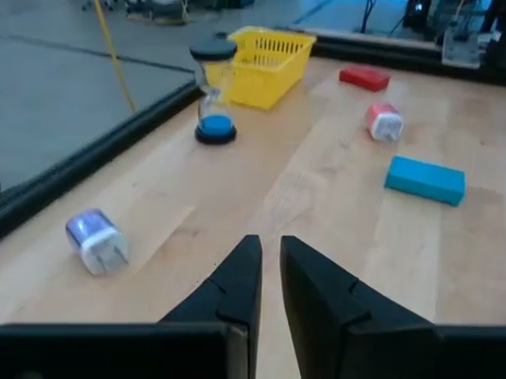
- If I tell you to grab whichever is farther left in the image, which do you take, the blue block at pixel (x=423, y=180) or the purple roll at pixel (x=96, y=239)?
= the purple roll
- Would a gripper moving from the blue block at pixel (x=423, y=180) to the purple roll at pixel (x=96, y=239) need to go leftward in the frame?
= yes
